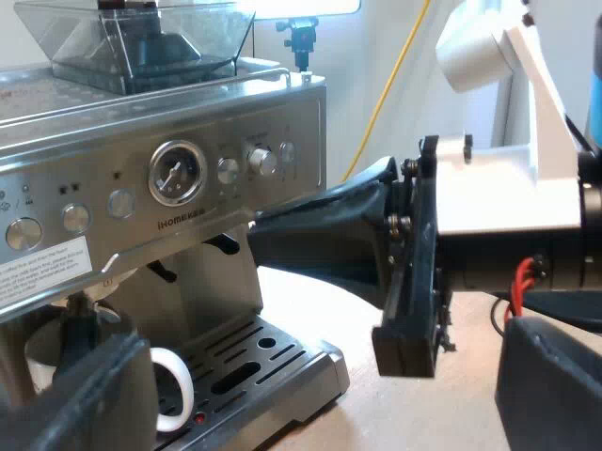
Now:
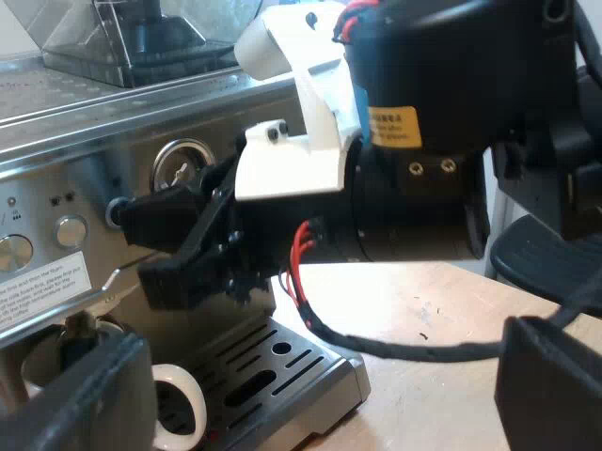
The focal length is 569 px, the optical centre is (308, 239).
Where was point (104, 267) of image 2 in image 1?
[105, 251]
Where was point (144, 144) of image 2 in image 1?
[143, 143]
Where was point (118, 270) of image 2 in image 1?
[117, 254]
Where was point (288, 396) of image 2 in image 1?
[270, 386]
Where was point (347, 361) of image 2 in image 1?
[327, 355]
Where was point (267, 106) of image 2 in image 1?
[254, 114]
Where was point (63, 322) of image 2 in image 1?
[64, 303]
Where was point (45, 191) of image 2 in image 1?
[55, 180]
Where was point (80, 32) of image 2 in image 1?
[87, 46]
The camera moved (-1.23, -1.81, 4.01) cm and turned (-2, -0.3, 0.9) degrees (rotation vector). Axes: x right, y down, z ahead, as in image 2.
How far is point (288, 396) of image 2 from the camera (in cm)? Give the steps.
Match in image 1: (270, 386)
Lens distortion: small
Without the rotation = (270, 386) rotated by (2, 0.3, -0.9) degrees = (275, 365)
Disparity in y = 365 - 396 = -31 px
Pixels from centre = 365 - 239 = 126 px
Depth = (focal length * move down - pixels from centre * move ahead) / disparity = (569 * (-1.81) - 126 * 4.01) / (-31) = (-1029.89 - 505.26) / (-31) = -1535.15 / (-31) = 49.5 cm
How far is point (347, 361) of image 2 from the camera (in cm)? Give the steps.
Match in image 1: (327, 355)
Lens distortion: small
Without the rotation = (327, 355) rotated by (2, 0.3, -0.9) degrees = (332, 334)
Disparity in y = 334 - 361 = -27 px
Pixels from centre = 334 - 239 = 95 px
Depth = (focal length * move down - pixels from centre * move ahead) / disparity = (569 * (-1.81) - 95 * 4.01) / (-27) = (-1029.89 - 380.95) / (-27) = -1410.84 / (-27) = 52.3 cm
